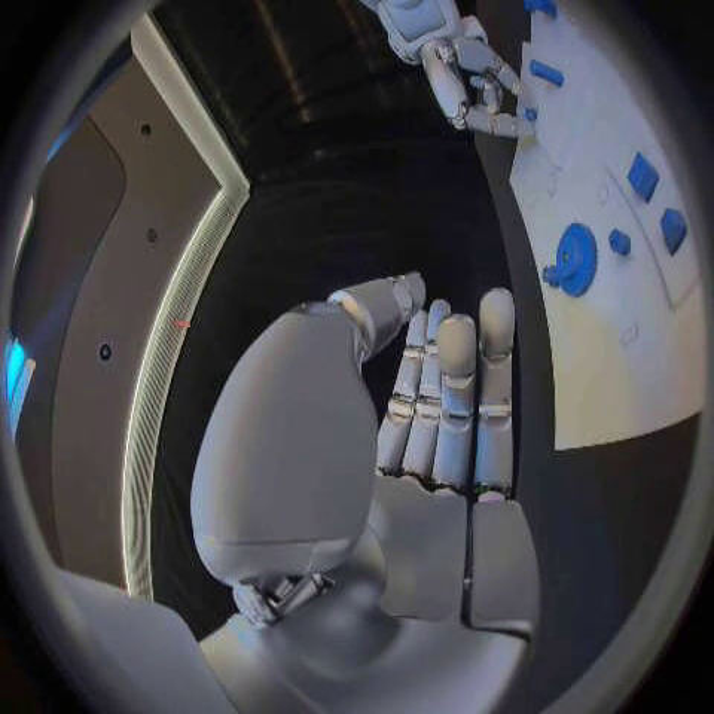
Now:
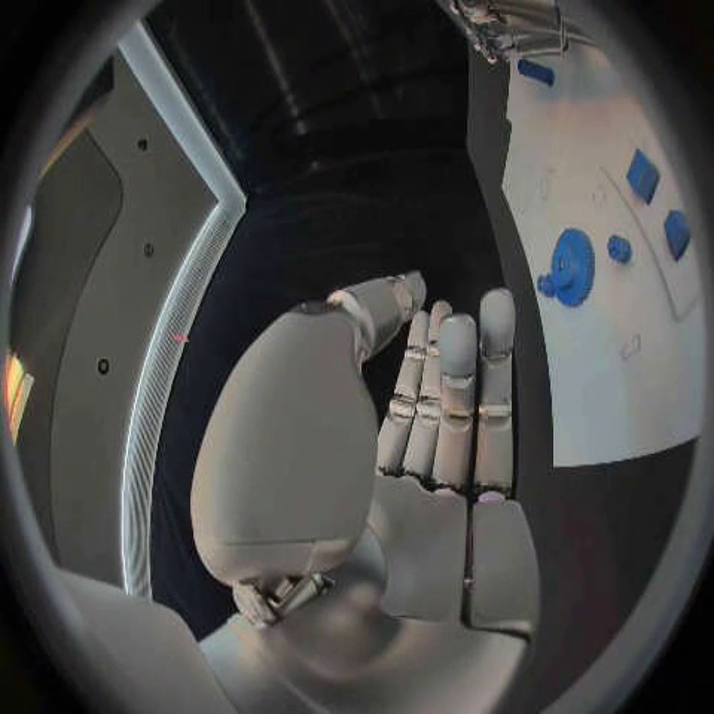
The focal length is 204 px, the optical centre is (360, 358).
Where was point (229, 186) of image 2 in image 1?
[233, 172]
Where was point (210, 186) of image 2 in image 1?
[214, 172]
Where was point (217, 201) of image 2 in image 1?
[220, 187]
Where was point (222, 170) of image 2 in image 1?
[225, 156]
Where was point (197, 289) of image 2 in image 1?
[199, 275]
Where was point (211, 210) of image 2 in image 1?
[214, 196]
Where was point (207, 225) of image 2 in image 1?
[210, 211]
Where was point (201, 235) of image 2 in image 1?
[204, 221]
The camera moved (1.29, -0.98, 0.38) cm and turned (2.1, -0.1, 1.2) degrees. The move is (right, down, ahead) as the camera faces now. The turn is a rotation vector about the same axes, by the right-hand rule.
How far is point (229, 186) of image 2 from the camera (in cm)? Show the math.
Same point in image 1: (233, 172)
Lens distortion: too large to triangulate
Depth ≈ 114.3 cm
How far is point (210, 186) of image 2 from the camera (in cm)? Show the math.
Same point in image 1: (214, 172)
Lens distortion: too large to triangulate
Depth ≈ 104.5 cm
